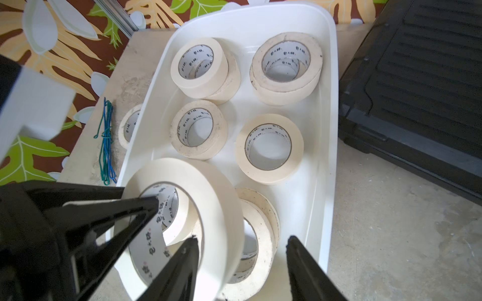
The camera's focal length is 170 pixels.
Measured from the gripper fingertips, where does the art tape roll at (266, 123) sit? Use centimeters and the camera axes x right, y down, z forward, and give x, y, z. -> (4.8, -9.5, 21.0)
